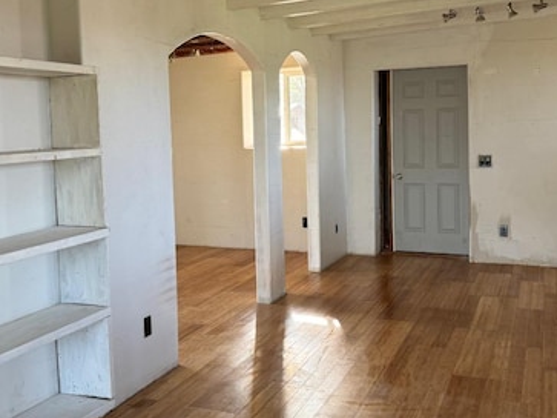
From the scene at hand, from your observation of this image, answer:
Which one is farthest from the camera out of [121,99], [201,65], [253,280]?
[201,65]

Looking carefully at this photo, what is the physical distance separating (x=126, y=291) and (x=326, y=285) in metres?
2.78

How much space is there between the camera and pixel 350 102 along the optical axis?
7093 mm

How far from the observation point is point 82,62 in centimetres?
313

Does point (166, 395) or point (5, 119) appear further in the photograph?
point (166, 395)

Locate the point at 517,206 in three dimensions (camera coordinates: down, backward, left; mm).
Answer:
(-31, -6480, -2419)

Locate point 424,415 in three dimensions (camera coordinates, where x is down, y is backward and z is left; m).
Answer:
(1.05, -3.32, -0.74)

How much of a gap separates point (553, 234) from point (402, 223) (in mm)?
1617

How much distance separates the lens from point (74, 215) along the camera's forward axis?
3.18 meters

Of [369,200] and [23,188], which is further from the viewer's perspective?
[369,200]

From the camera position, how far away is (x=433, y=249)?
7.23 meters

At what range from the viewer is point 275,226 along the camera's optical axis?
5.44 m

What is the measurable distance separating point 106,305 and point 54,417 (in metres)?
0.57

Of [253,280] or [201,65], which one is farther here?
[201,65]

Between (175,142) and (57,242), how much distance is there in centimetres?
539

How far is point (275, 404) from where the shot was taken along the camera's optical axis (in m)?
3.48

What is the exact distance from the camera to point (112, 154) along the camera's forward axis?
134 inches

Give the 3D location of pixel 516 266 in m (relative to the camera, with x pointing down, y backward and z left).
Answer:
(0.57, -6.49, -2.39)

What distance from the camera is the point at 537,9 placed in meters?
5.18

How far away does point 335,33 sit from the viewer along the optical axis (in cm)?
621

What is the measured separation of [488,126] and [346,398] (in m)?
3.92

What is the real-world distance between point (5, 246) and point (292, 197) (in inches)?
201

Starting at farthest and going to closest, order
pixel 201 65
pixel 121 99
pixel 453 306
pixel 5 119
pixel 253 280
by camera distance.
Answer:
pixel 201 65 → pixel 253 280 → pixel 453 306 → pixel 121 99 → pixel 5 119
